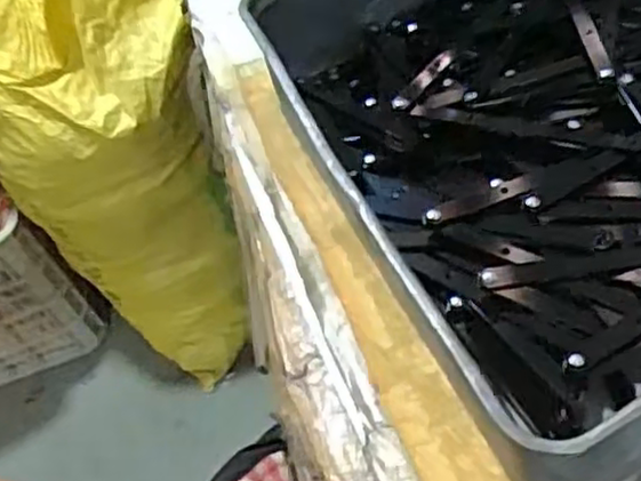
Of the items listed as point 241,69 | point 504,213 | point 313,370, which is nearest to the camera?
point 504,213

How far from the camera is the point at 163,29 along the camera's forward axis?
1.281 m

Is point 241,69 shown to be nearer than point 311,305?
No

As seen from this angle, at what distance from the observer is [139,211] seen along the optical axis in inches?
55.37

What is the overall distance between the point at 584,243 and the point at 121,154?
0.843 meters

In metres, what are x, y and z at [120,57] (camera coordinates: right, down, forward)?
(-0.295, -0.274, 1.225)

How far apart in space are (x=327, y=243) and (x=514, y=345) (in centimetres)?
21.0

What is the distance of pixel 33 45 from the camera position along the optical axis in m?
1.196

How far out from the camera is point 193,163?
1.366m

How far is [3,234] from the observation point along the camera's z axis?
1447mm

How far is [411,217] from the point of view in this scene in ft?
2.036

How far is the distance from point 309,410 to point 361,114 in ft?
0.877

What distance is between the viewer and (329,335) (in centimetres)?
64.5

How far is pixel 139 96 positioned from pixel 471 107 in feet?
2.295

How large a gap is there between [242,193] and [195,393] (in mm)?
933

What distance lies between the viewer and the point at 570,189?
600 millimetres

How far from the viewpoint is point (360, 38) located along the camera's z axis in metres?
0.791

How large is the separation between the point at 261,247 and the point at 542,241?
0.281 metres

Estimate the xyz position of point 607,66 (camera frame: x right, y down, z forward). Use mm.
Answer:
(244, -148, 647)

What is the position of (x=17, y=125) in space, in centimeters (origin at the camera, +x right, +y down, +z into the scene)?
(-43.5, -17.0, 121.9)

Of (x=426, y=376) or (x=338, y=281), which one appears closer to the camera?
(x=426, y=376)

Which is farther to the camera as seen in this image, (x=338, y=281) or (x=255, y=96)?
(x=255, y=96)

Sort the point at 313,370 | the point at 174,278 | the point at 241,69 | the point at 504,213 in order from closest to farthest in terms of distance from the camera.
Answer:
the point at 504,213, the point at 313,370, the point at 241,69, the point at 174,278
